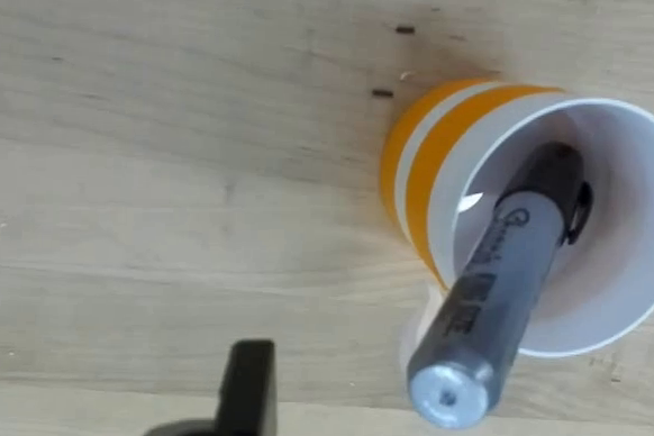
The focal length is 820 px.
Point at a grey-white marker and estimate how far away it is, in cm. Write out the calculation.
Location: (493, 287)
Edges: (465, 267), (537, 301)
Size in the image = √((537 - 465)² + (301 - 267)²) = 80 px
True size ≈ 1.9 cm
Distance = focal length · true size / size in the image = 820 · 1.9 / 80 = 19.5 cm
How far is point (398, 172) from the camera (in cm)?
26.2
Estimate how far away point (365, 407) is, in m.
0.32
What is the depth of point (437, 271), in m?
0.24
